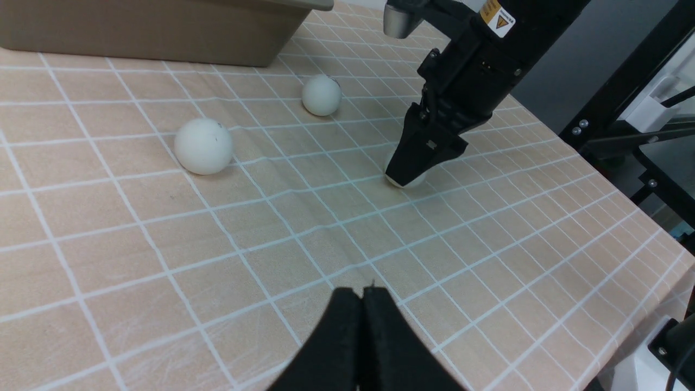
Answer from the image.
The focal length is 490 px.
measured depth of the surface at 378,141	50.5 cm
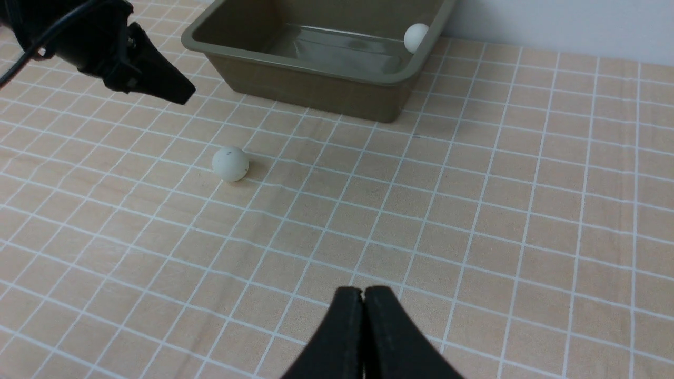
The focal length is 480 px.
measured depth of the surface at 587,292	42.0 cm
